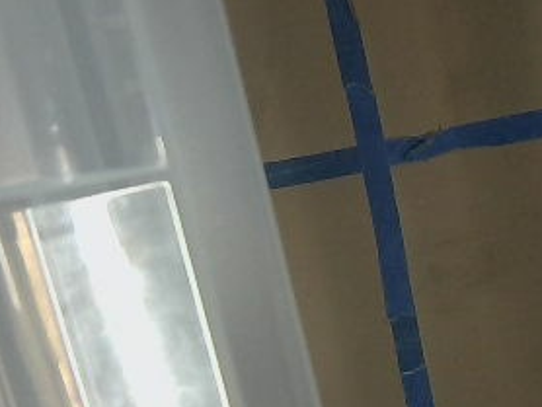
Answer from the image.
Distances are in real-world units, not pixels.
pixel [412, 160] ↔ pixel [533, 396] distance - 103 mm
distance from camera to pixel [388, 217] - 328 mm
point-to-point distance pixel [363, 106]–pixel [365, 2] - 36 mm
